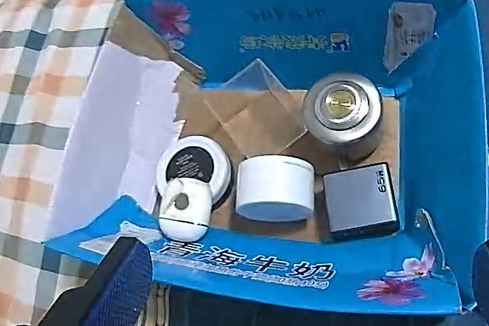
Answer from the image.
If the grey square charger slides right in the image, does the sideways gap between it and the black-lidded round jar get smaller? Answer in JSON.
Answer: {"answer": "no"}
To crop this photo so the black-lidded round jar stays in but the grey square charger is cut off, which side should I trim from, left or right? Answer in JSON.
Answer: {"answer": "right"}
